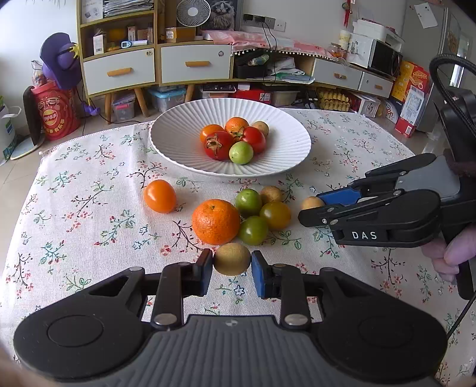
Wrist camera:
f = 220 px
(1) Is it wrong to say the brown longan isn't to the right of the orange tomato near (x=159, y=196)?
Solution: Yes
(2) If pixel size alone were used to judge real size, would that method overestimate or underestimate the orange tomato near (x=159, y=196) relative to the brown longan?
Solution: Underestimate
